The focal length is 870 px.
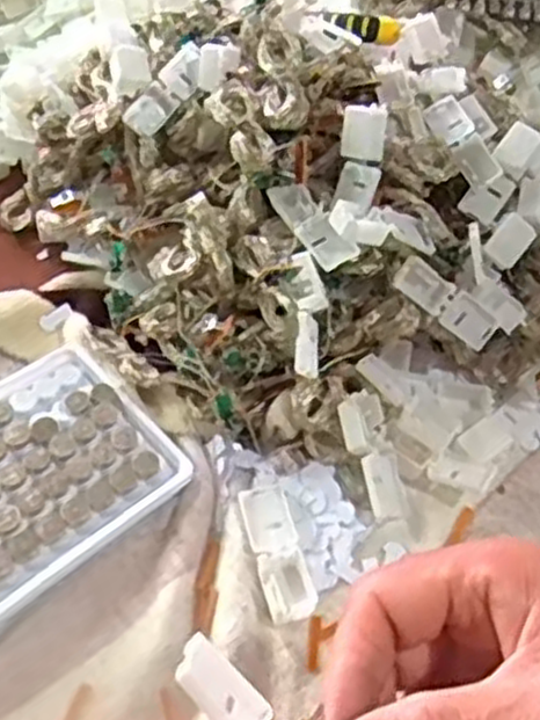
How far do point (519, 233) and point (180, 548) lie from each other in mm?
216

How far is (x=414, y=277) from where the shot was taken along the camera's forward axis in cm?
41.6

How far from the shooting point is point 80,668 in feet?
1.146

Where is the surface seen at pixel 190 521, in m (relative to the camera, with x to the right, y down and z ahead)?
(-0.032, 0.065, 0.380)

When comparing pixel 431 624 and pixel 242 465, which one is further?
pixel 242 465

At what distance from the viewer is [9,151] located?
529 mm

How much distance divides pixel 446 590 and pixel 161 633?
14.7 centimetres

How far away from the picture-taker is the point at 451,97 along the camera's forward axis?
1.446ft

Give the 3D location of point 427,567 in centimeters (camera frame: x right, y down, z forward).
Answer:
(4.3, 5.6, 24.7)

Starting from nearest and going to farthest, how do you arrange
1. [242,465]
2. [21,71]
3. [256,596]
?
[256,596] → [242,465] → [21,71]

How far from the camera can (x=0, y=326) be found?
44.1 centimetres

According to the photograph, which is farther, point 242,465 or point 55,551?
point 242,465

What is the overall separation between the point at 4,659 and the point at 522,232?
0.947 feet

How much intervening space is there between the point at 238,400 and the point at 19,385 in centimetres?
10.1

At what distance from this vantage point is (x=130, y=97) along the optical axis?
1.462ft

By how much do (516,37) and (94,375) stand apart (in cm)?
35.3

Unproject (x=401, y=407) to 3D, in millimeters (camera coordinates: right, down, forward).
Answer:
(62, 21, 413)

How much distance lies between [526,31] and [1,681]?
48.5 centimetres

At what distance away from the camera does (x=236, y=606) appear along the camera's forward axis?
361 millimetres

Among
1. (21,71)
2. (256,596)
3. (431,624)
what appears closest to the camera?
(431,624)

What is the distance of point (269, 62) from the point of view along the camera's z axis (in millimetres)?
417

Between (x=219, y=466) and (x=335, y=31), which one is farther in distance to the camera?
(x=335, y=31)

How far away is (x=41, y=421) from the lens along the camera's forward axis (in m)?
0.396
